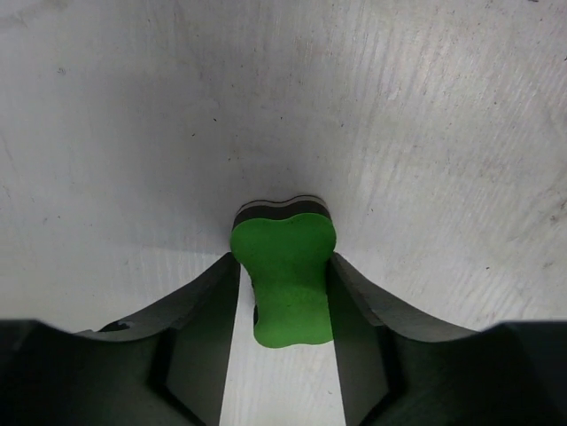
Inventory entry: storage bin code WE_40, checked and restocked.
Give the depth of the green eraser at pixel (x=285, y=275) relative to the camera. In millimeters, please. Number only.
139
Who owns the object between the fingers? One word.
Unknown; the photo can't tell.
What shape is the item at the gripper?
Narrow-waisted, with wavy, rounded ends.
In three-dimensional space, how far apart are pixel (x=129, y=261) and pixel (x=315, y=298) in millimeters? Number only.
86
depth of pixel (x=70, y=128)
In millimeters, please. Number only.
126
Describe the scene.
Two dark gripper fingers reach in from the bottom of the view, on either side of a green-topped object with a dark base. The surface beneath is pale grey with small specks and faint marks.
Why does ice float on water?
Ice floats because it is less dense than liquid water.
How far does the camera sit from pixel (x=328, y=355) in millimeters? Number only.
197
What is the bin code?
The bin code is WE_40.
